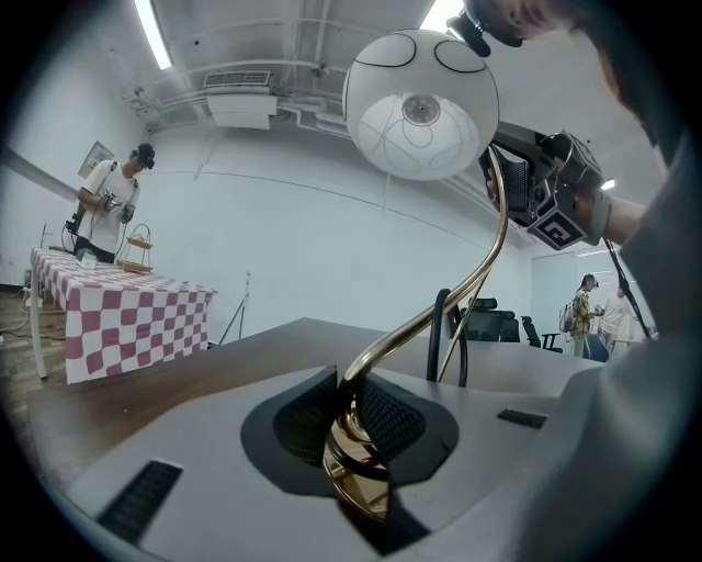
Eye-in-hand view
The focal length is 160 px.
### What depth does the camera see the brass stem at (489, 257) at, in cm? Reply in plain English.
The range from the camera to the brass stem at (489, 257) is 12.2 cm.

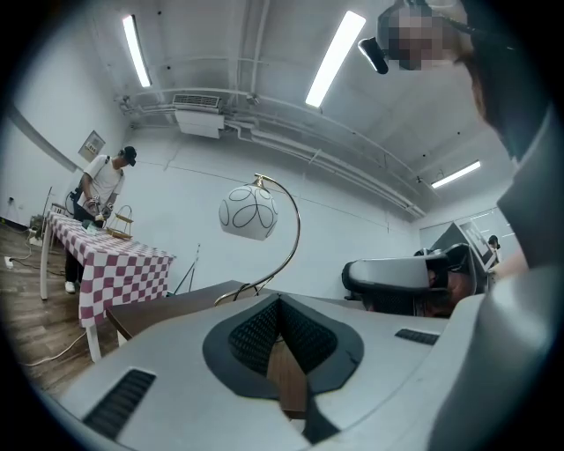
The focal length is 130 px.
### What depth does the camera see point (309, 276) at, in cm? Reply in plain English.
The range from the camera to point (309, 276) is 210.1 cm.

